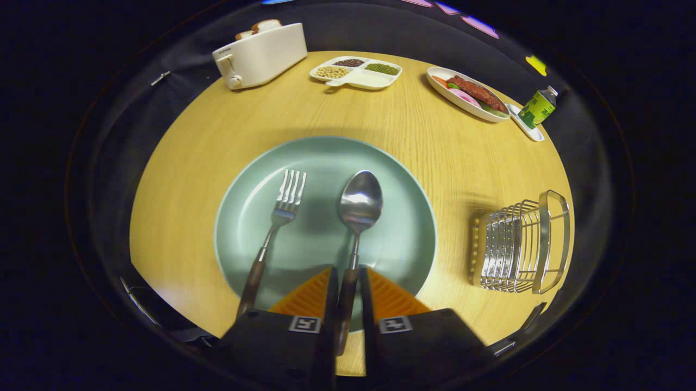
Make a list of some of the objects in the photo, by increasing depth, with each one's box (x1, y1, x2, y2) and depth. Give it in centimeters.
- light green plate: [214, 136, 437, 310], 15.6 cm
- silver fork: [237, 169, 306, 318], 16.8 cm
- white divided dish: [309, 56, 402, 90], 23.9 cm

